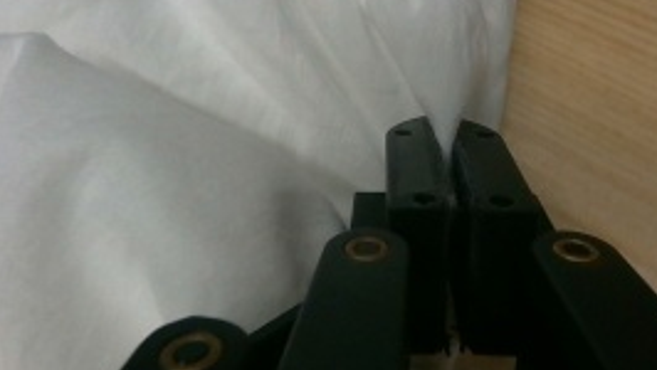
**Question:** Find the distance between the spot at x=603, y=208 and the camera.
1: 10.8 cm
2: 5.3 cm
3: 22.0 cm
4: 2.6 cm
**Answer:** 1

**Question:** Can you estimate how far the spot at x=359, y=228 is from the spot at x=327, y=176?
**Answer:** 2.8 cm

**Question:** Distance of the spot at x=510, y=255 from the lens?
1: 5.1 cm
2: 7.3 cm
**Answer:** 2

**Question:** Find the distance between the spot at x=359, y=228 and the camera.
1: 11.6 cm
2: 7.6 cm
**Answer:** 2

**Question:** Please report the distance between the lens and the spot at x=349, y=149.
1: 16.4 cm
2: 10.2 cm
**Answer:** 2

